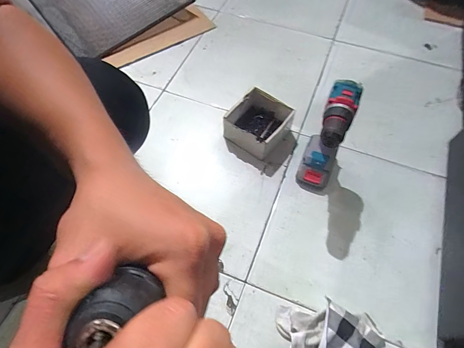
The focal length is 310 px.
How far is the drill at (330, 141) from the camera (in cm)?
64.0
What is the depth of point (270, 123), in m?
0.731
